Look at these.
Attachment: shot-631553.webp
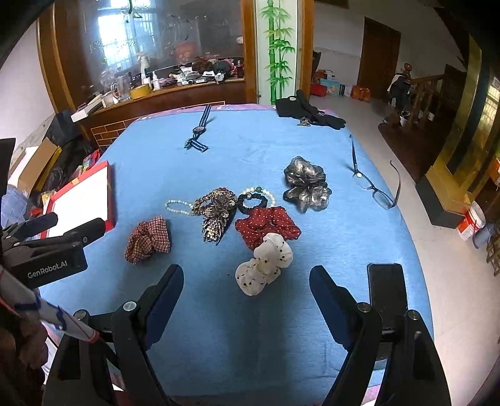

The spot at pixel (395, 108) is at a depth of 1946 millimetres.
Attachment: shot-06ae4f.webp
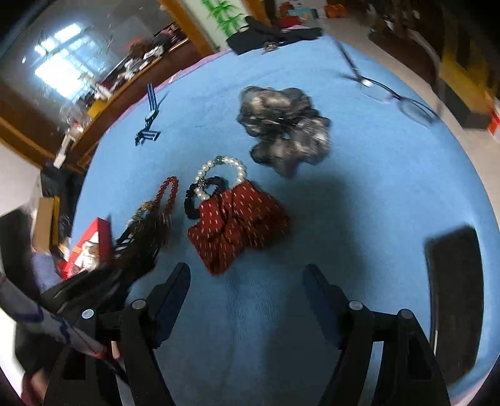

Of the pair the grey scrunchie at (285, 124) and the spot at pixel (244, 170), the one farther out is the spot at pixel (244, 170).
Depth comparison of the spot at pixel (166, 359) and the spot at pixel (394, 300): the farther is the spot at pixel (166, 359).
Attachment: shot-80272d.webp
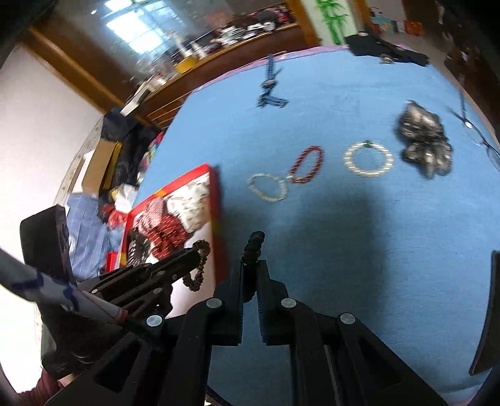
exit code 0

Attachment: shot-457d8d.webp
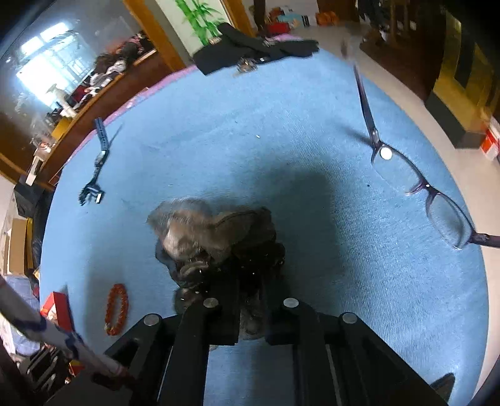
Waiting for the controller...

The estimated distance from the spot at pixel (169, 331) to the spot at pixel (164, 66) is 724 millimetres.
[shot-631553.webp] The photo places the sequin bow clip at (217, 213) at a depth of 306 millimetres.
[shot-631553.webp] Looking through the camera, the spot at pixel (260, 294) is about 263 millimetres away.
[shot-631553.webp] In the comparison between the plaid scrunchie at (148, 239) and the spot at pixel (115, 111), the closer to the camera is the plaid scrunchie at (148, 239).
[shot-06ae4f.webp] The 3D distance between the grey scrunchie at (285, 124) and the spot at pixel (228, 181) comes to 95 millimetres.
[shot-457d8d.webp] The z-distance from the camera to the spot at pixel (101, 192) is 264 millimetres.
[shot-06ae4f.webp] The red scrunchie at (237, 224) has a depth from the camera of 172 millimetres.
